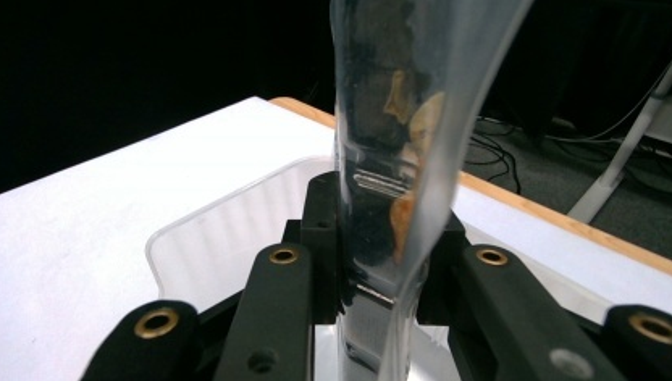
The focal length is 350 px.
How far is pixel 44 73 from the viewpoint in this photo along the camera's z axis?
82.6cm

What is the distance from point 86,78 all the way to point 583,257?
109.3 cm

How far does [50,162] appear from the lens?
2.928 ft

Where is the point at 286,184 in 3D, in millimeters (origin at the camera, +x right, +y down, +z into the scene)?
(-33, -4, 233)

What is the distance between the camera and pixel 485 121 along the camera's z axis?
1.838 metres

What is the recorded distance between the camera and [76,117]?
0.902m

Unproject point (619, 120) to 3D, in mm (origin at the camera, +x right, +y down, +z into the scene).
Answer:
(1221, -302, 1497)

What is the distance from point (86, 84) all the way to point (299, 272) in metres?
1.082

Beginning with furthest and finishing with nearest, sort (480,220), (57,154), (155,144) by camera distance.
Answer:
1. (57,154)
2. (155,144)
3. (480,220)

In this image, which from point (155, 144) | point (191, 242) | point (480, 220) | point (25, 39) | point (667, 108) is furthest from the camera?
point (667, 108)

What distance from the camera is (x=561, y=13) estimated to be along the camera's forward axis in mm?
1240

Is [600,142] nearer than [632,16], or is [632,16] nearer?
[632,16]

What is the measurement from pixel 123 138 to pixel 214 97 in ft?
1.066

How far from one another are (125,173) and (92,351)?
216mm

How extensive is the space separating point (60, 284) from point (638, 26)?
191.7 centimetres

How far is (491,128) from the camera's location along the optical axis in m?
1.787

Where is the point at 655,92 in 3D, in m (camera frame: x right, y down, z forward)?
(1.026, -0.314, 1.121)

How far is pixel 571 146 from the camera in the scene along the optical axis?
1.635m

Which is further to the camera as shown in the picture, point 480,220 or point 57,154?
point 57,154

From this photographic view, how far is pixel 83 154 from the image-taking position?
3.097 ft

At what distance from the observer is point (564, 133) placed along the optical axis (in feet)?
5.532

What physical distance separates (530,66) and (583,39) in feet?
0.978

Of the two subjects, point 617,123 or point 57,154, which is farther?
point 617,123
